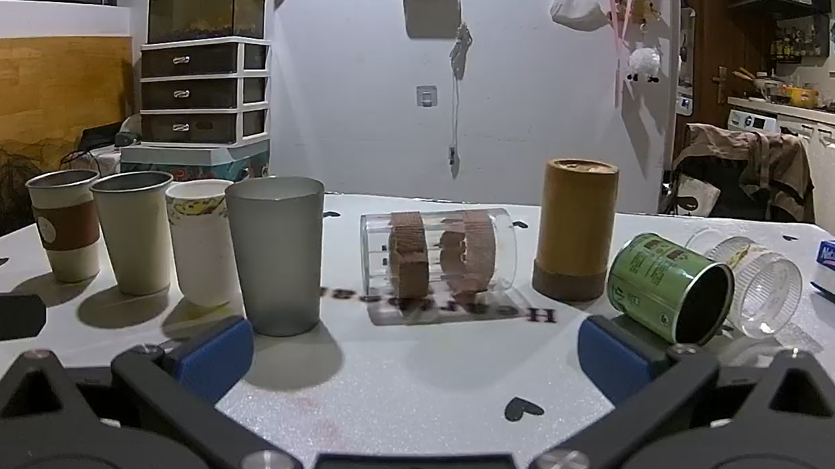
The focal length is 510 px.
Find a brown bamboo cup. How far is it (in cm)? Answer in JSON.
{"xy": [578, 236], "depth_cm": 41.5}
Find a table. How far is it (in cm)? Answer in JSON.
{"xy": [448, 402], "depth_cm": 28.9}
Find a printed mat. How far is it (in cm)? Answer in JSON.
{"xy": [463, 311], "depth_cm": 40.8}
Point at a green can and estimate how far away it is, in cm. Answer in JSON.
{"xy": [668, 287], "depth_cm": 32.2}
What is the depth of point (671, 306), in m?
0.315
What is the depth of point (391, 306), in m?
0.416
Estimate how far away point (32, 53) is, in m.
1.020
